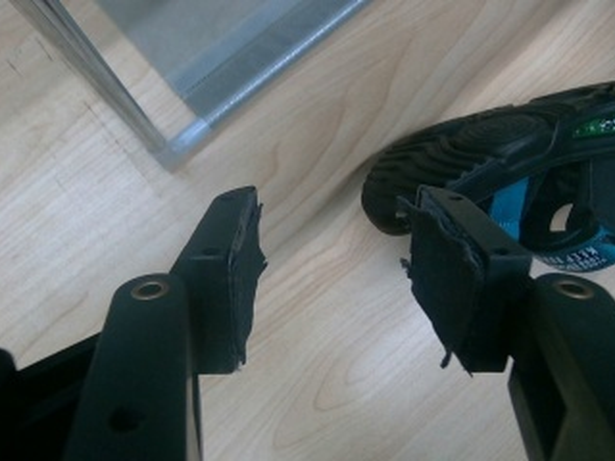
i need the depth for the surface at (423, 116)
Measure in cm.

The camera depth at the surface at (423, 116) is 25.3 centimetres.

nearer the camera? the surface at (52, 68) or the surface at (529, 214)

The nearer to the camera, of the surface at (52, 68) and the surface at (529, 214), is the surface at (529, 214).

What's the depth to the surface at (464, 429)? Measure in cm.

From where the picture was taken, the surface at (464, 429) is about 22.9 centimetres away.

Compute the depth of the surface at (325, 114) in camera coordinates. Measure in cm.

The picture puts the surface at (325, 114) at a depth of 25.0 centimetres.

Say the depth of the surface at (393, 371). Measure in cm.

In this image, the depth of the surface at (393, 371) is roughly 23.2 centimetres.

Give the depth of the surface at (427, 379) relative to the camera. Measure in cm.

Measured from the camera, the surface at (427, 379) is 23.2 centimetres away.

